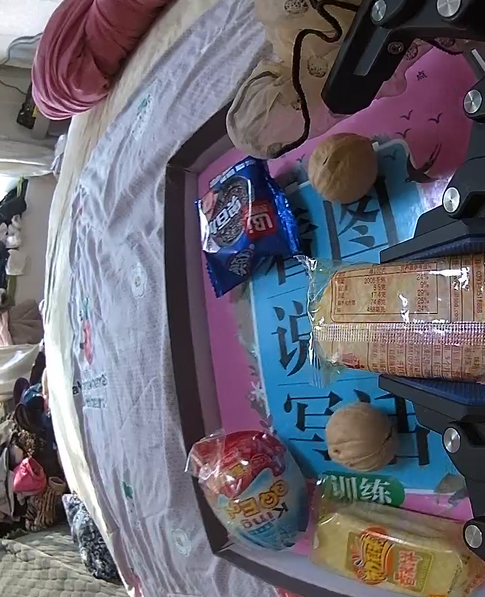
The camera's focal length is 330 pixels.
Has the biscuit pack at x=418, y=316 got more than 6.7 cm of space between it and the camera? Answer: yes
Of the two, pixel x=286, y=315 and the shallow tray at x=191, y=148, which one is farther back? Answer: That's the shallow tray at x=191, y=148.
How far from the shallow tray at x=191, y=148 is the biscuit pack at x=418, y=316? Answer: About 21.0 cm, straight-line.
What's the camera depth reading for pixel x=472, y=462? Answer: Roughly 5.8 cm.
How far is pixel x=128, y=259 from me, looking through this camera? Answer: Maybe 34.8 cm.
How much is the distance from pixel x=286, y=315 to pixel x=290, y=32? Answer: Roughly 14.0 cm.
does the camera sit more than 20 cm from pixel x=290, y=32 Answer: no
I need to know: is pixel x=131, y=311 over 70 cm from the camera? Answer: no
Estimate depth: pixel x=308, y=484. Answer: It's roughly 15.8 cm from the lens.
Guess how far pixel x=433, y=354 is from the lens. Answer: It's 8.4 cm away.
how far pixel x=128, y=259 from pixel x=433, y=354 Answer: Looks like 32.6 cm.
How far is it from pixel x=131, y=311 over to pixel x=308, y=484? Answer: That's roughly 24.9 cm.
